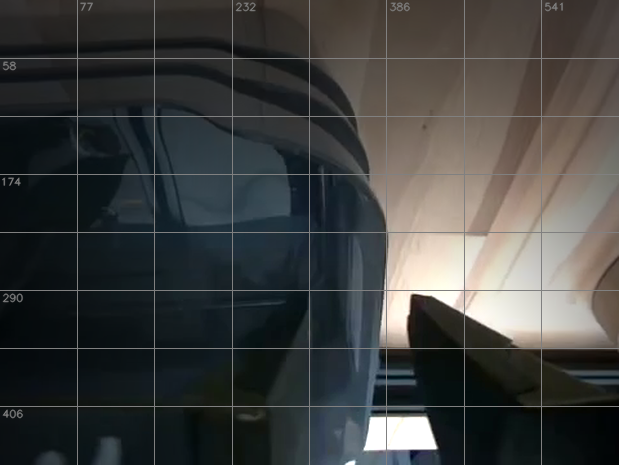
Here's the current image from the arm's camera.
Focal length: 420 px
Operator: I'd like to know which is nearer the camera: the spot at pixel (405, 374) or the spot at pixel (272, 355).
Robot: spot at pixel (272, 355)
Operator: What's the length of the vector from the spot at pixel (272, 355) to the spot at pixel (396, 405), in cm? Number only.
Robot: 34.6
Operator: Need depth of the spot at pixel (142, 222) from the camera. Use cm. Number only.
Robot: 23.6
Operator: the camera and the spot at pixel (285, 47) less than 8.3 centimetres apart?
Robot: No.
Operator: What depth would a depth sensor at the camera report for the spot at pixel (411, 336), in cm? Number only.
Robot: 10.6
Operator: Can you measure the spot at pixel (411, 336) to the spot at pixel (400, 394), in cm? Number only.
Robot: 29.0
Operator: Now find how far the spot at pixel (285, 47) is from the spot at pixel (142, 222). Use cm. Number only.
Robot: 12.4
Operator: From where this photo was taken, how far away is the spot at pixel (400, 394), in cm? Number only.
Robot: 36.5
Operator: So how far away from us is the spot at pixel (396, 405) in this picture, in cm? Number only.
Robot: 37.6
